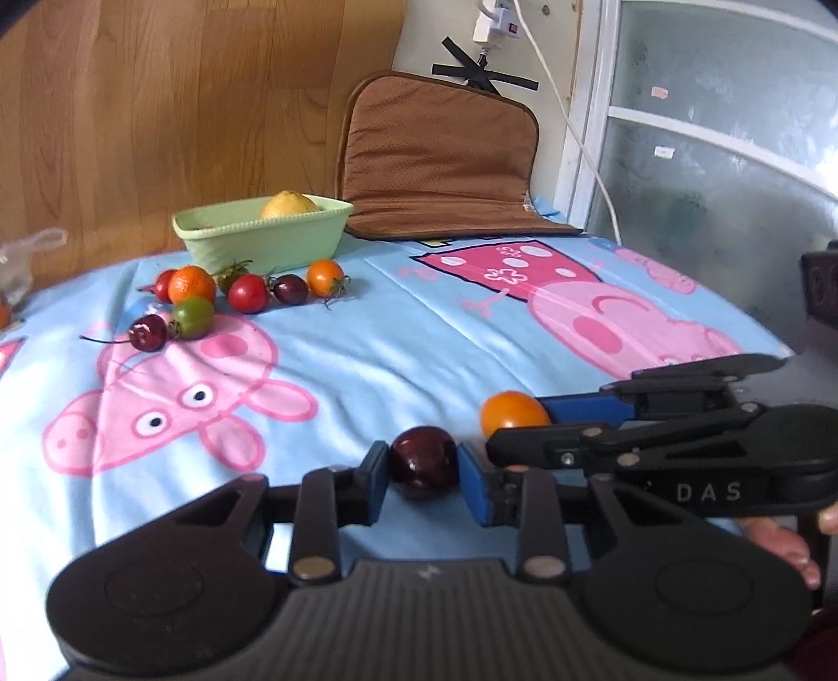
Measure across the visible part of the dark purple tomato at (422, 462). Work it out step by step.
Real size ≈ 2.8 cm
Opposite edges: (418, 427), (427, 498)
Apparent size = sqrt((427 - 418)^2 + (498 - 427)^2) = 72 px
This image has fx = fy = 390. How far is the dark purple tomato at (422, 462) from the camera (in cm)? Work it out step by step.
Distance = focal length * real size / apparent size = 390 * 2.8 / 72 = 15.2 cm
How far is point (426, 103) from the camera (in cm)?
49.4
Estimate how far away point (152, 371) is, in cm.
19.6
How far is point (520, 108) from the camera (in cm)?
58.4
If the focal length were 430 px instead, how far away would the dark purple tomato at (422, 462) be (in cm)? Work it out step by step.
Distance = focal length * real size / apparent size = 430 * 2.8 / 72 = 16.7 cm
